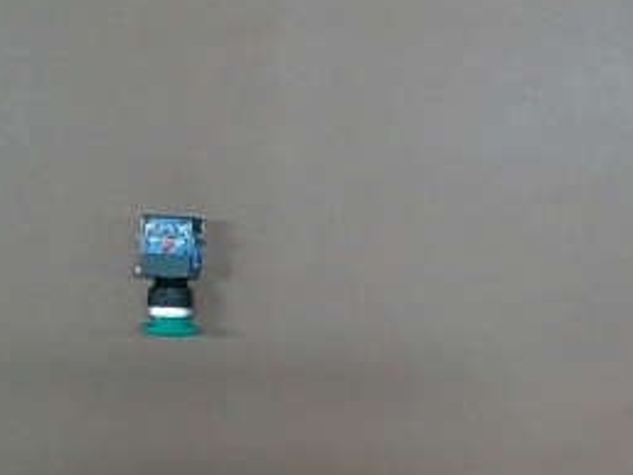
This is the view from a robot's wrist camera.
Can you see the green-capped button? Yes.
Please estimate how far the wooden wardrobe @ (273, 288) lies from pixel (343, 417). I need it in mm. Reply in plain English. I can't answer that: there isn't a wooden wardrobe in the photo.
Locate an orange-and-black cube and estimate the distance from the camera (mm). The camera can't see the orange-and-black cube from here.
